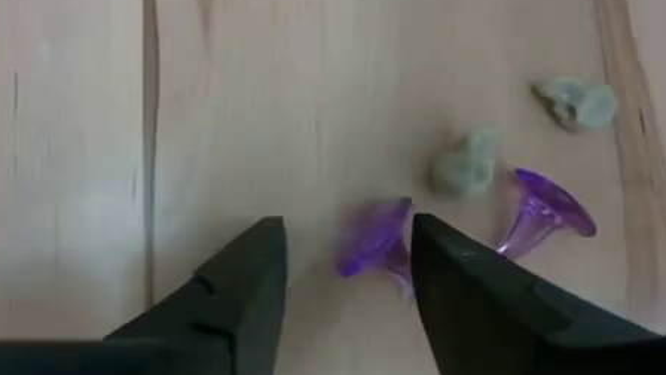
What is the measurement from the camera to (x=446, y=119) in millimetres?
118

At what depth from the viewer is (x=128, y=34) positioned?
4.02 inches

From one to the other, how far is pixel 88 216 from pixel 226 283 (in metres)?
0.044

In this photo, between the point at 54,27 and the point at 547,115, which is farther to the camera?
the point at 547,115

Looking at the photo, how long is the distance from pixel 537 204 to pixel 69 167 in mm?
107

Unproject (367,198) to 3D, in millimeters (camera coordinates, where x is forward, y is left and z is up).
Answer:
(112, -8, -2)

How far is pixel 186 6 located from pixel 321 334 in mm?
79

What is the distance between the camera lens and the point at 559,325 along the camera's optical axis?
0.209 feet

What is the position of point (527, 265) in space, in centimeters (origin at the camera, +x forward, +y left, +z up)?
(12.0, -4.7, -1.9)

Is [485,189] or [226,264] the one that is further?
[485,189]

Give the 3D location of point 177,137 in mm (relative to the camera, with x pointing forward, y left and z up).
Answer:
(103, 34, 11)

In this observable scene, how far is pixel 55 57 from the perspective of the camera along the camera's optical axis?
0.323 feet

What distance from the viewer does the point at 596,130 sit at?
0.420 ft

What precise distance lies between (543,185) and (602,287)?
0.032 meters

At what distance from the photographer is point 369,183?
4.43 inches

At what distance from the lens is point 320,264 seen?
10.9cm

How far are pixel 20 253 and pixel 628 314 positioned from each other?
142 mm

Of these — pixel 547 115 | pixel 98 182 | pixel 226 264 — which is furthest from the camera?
pixel 547 115

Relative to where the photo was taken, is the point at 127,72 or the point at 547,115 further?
the point at 547,115

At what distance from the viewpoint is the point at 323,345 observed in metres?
0.108

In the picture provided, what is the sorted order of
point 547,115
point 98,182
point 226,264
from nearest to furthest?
point 226,264 < point 98,182 < point 547,115

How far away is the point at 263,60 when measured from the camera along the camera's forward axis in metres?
0.109

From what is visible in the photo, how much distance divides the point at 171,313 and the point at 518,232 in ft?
0.283
